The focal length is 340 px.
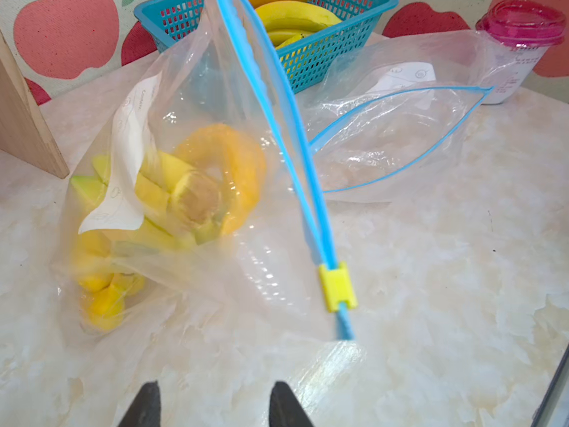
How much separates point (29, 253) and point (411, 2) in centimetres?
77.8

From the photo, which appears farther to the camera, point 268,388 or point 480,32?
point 480,32

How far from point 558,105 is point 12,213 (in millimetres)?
789

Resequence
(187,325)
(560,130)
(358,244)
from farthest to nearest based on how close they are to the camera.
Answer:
1. (560,130)
2. (358,244)
3. (187,325)

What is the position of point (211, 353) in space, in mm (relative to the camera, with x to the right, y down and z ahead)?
(-70, 122, 310)

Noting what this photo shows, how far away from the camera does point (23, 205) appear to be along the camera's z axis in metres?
0.378

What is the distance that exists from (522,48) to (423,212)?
25.7 cm

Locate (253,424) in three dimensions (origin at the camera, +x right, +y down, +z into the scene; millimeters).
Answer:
(-28, 163, 283)

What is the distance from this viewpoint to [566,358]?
0.356 m

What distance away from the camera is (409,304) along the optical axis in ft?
1.203

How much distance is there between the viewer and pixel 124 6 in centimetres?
57.4

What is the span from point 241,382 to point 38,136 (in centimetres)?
35.1

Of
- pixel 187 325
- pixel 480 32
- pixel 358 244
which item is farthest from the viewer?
pixel 480 32

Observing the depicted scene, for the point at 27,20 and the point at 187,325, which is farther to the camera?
the point at 27,20

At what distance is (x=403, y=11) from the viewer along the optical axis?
2.396 feet

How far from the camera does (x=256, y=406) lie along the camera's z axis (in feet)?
0.954

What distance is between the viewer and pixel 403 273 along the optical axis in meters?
0.387

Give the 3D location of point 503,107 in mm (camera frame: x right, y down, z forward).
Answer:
(319, -151, 586)

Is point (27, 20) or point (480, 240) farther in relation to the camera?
point (27, 20)

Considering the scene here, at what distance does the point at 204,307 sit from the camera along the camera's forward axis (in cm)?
33.4

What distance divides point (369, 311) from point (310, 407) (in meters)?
0.105

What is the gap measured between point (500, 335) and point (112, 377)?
0.357m

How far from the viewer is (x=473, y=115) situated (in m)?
0.566
